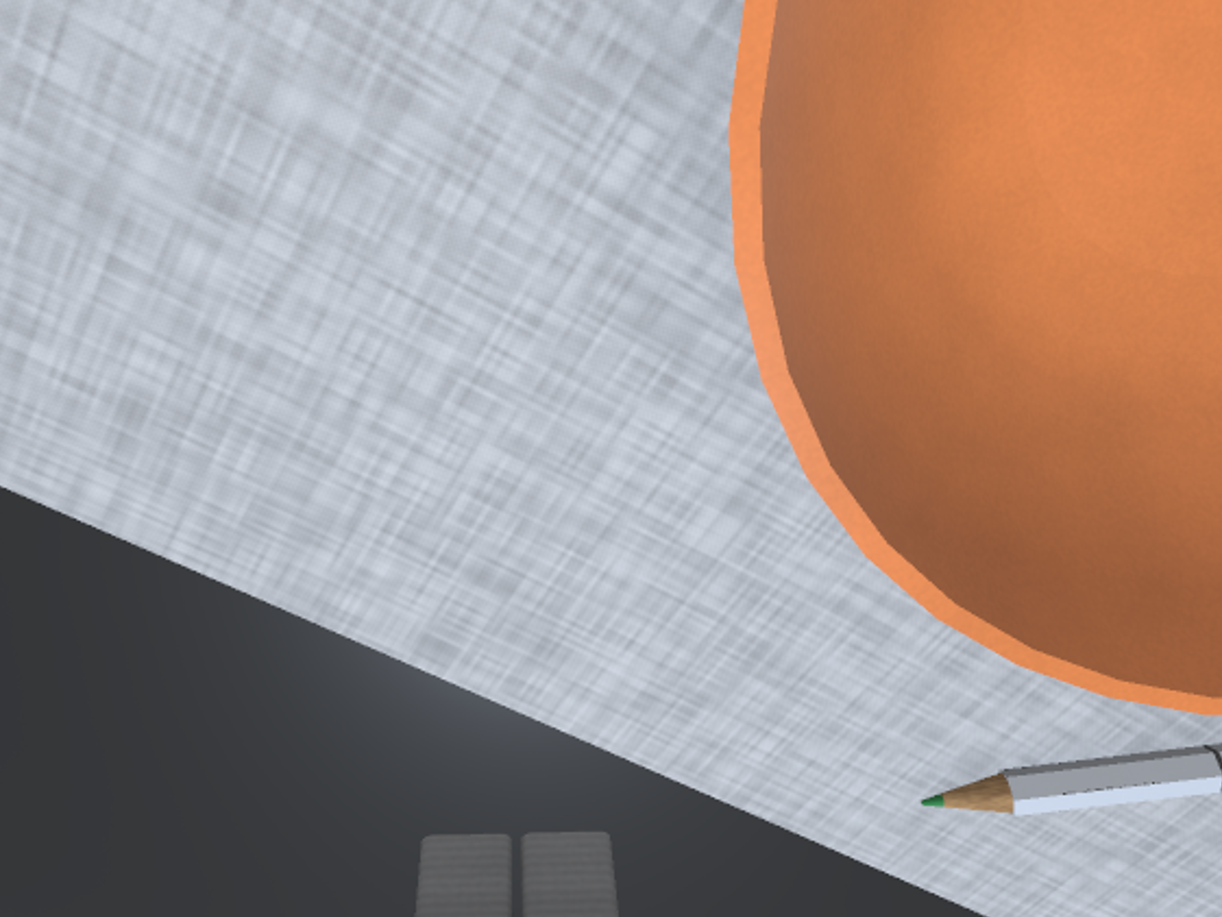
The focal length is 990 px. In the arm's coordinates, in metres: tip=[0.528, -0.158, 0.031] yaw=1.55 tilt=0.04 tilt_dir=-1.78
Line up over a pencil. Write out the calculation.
Pencil: at (1216, 767)
Spot straight below the gripper: (531, 489)
Gap right in the image: about 0.132 m
Gap up in the image: about -0.056 m
Image right, in the arm's axes = (cos(yaw), sin(yaw)) = (cos(1.55), sin(1.55)) = (0.021, 1.000)
Image up, in the arm's axes = (-sin(yaw), cos(yaw)) = (-1.000, 0.021)
Move = gap right * image right + gap up * image up = 0.132 * (0.021, 1.000) + (-0.056) * (-1.000, 0.021) = (0.059, 0.131) m
Target = tip + move = (0.528, -0.158) + (0.059, 0.131) = (0.587, -0.027) m
Distance to move = sqrt(0.059^2 + 0.131^2) = 0.144 m
Lined up already (within 0.02 m)? 0.144 >= 0.02, so no
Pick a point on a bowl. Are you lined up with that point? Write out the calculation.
Bowl: at (1127, 282)
Spot straight below the gripper: (531, 489)
Gap right in the image: about 0.088 m
Gap up in the image: about 0.041 m
Image right, in the arm's axes = (cos(yaw), sin(yaw)) = (cos(1.55), sin(1.55)) = (0.021, 1.000)
Image up, in the arm's axes = (-sin(yaw), cos(yaw)) = (-1.000, 0.021)
Move = gap right * image right + gap up * image up = 0.088 * (0.021, 1.000) + 0.041 * (-1.000, 0.021) = (-0.039, 0.089) m
Target = tip + move = (0.528, -0.158) + (-0.039, 0.089) = (0.489, -0.069) m
Distance to move = sqrt((-0.039)^2 + 0.089^2) = 0.097 m
Lined up (within 0.02 m)? 0.097 >= 0.02, so no
